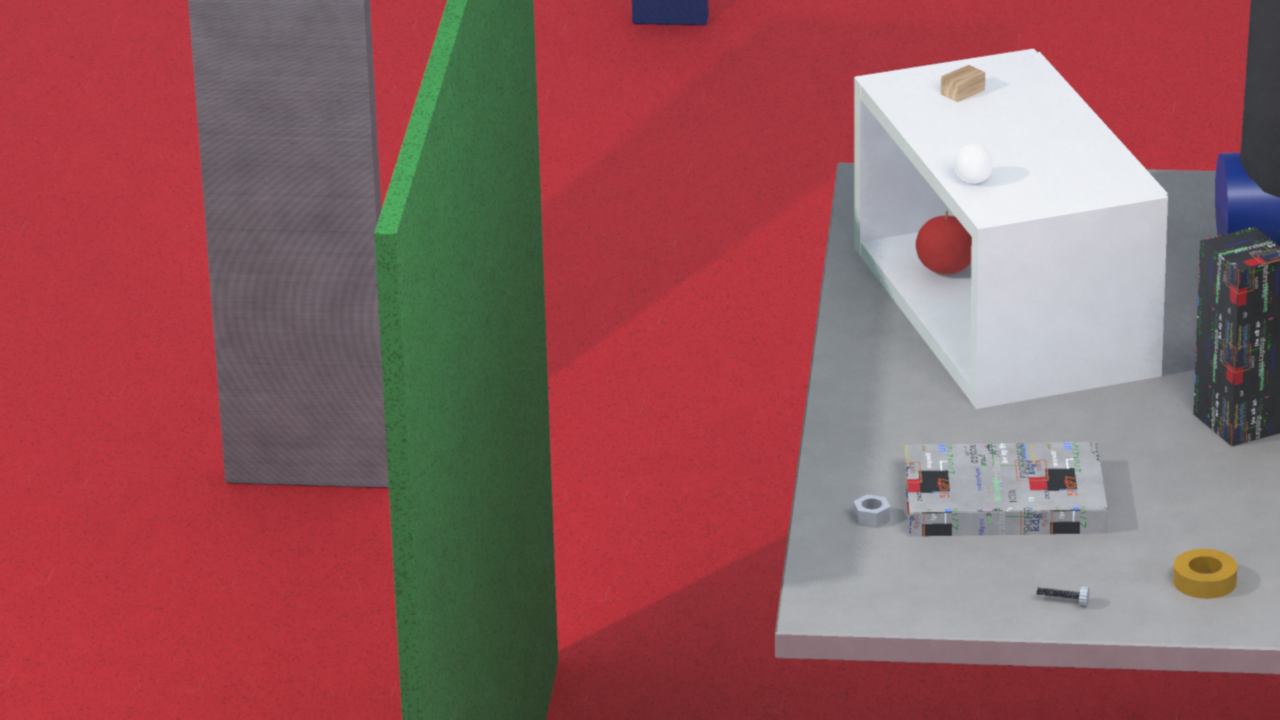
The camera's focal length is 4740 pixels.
the box located at 1238,336 camera depth (meters)	4.68
camera-to-book located at 1005,489 distance (meters)	4.62
farther one between the bolt located at 1067,594 and the spot at 775,604	spot at 775,604
the block located at 962,83 camera distance (meters)	4.96
the spot at 1145,232/the spot at 317,503 closer to camera	spot at 1145,232
